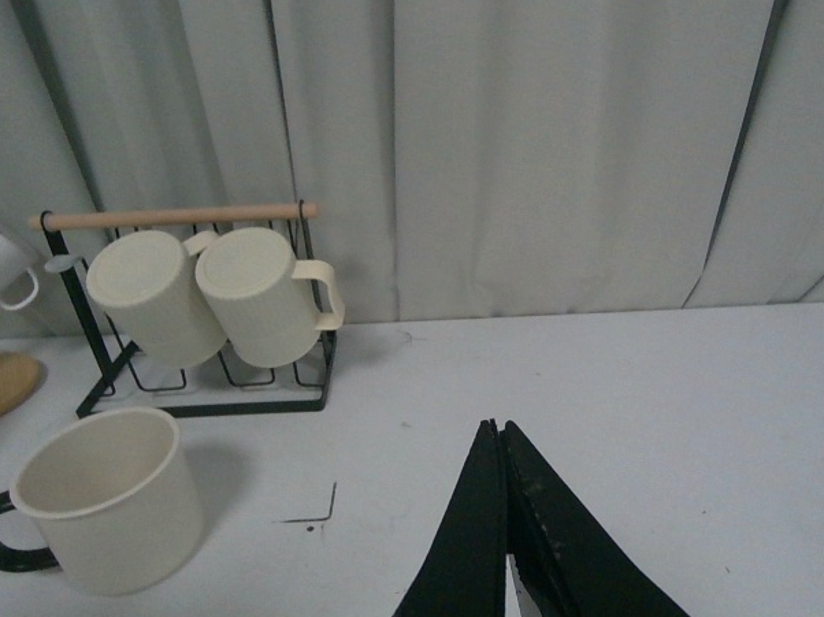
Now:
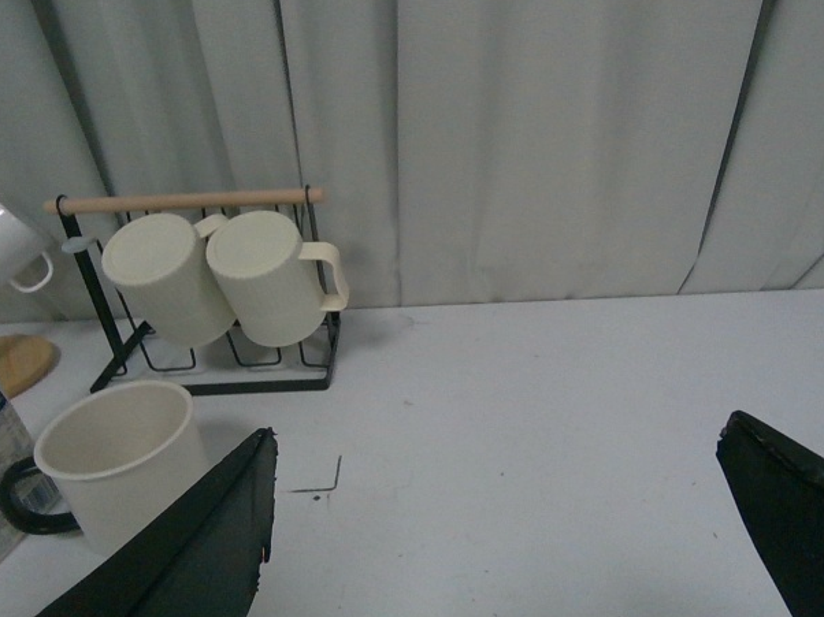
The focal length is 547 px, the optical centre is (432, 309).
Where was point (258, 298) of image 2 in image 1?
[249, 319]
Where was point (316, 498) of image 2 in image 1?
[310, 529]
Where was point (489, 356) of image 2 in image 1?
[489, 374]
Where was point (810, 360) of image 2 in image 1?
[821, 378]
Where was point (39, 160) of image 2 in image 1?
[23, 173]
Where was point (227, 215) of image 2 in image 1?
[219, 231]
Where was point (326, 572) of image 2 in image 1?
[319, 611]
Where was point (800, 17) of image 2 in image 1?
[811, 25]
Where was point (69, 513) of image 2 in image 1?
[48, 549]
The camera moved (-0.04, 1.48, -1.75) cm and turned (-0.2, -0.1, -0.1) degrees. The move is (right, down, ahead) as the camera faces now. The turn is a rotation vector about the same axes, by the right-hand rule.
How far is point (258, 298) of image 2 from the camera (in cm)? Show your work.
Same point in image 1: (249, 319)
Lens distortion: small
Without the rotation = (249, 319) rotated by (0.2, 0.1, 0.1) degrees = (250, 317)
Disparity in y = 317 - 298 = 19 px
Pixels from centre = 317 - 309 = 8 px
Depth = (focal length · move down - pixels from centre · move ahead) / disparity = (547 · 1.48 - 8 · (-1.75)) / 19 = (809.56 - (-14)) / 19 = 823.56 / 19 = 43.3 cm
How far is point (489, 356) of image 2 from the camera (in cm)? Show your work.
Same point in image 1: (489, 374)
Lens distortion: small
Without the rotation = (489, 374) rotated by (0.2, 0.1, 0.1) degrees = (490, 372)
Disparity in y = 372 - 356 = 16 px
Pixels from centre = 372 - 309 = 63 px
Depth = (focal length · move down - pixels from centre · move ahead) / disparity = (547 · 1.48 - 63 · (-1.75)) / 16 = (809.56 - (-110.25)) / 16 = 919.81 / 16 = 57.5 cm
